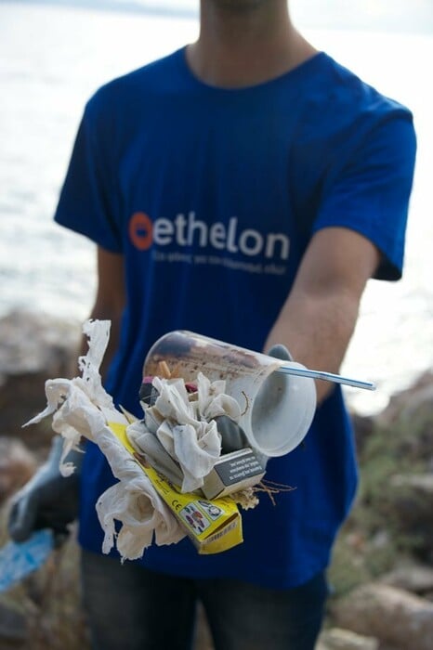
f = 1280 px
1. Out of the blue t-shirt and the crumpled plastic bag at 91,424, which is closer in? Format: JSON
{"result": "crumpled plastic bag"}
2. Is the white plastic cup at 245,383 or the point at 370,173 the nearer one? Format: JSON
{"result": "white plastic cup at 245,383"}
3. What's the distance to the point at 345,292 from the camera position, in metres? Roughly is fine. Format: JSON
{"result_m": 1.3}
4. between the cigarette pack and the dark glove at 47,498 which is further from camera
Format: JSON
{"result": "dark glove"}
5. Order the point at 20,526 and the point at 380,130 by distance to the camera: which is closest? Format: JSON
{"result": "point at 380,130"}
